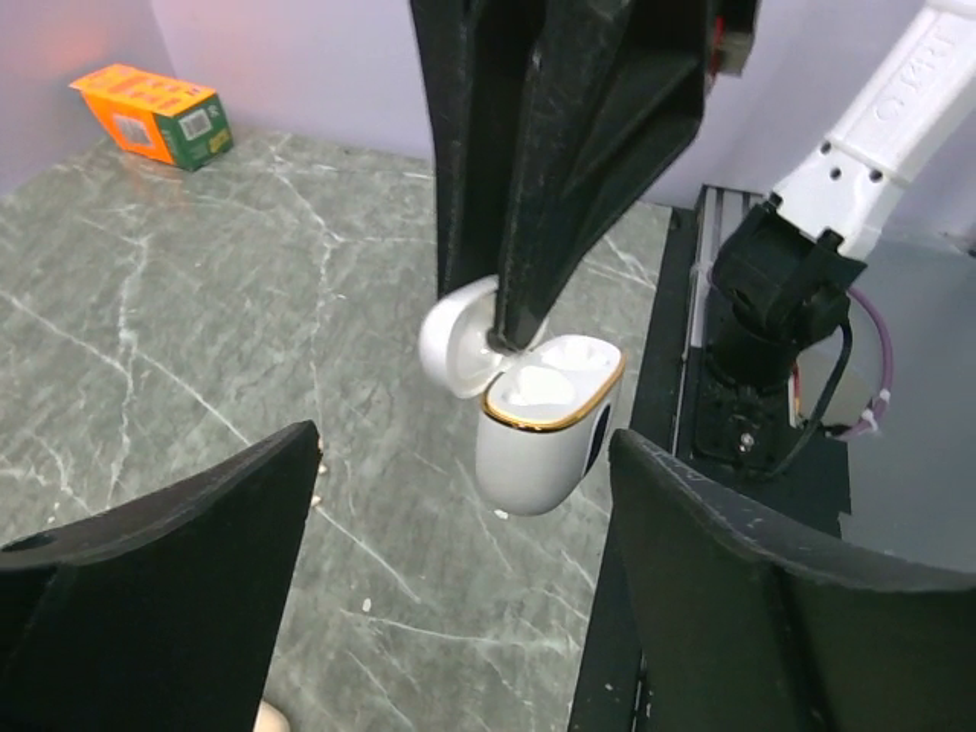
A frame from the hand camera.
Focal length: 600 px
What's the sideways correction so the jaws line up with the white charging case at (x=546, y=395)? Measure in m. Right: 0.019 m.
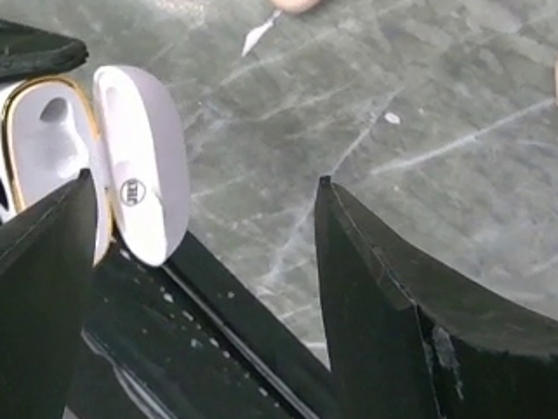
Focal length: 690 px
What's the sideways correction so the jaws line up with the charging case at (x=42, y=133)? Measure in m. Left: 0.037 m.
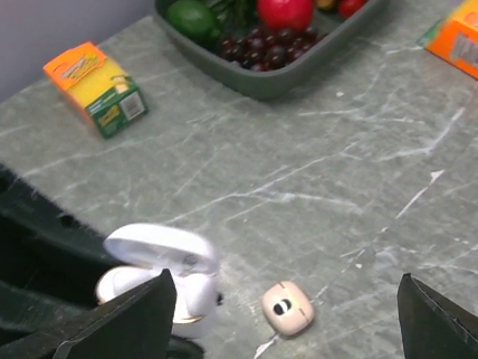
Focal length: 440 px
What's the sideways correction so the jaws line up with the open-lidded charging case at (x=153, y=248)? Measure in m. Left: 0.060 m.
